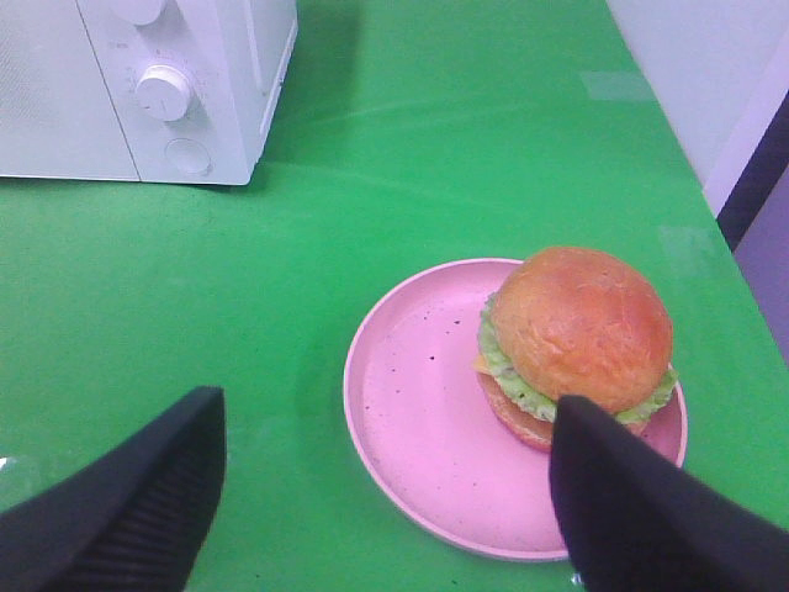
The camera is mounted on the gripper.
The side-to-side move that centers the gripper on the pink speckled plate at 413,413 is 1.7 centimetres right.
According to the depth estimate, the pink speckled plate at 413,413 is 40.1 centimetres from the camera.
